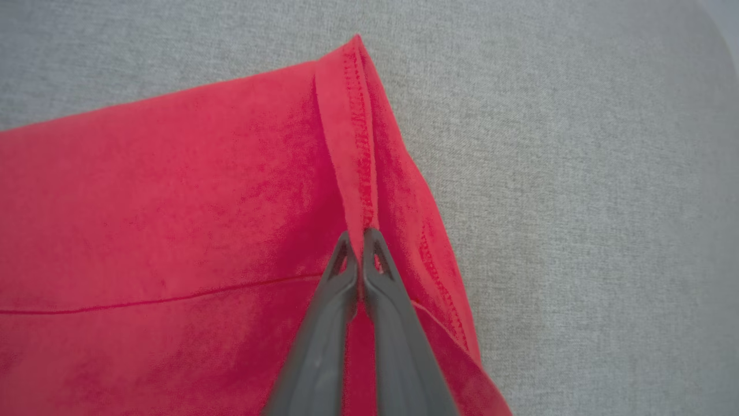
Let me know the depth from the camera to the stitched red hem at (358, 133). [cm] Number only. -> 11.4
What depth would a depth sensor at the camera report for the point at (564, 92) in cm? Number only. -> 15.7
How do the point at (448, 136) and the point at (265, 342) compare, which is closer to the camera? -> point at (265, 342)
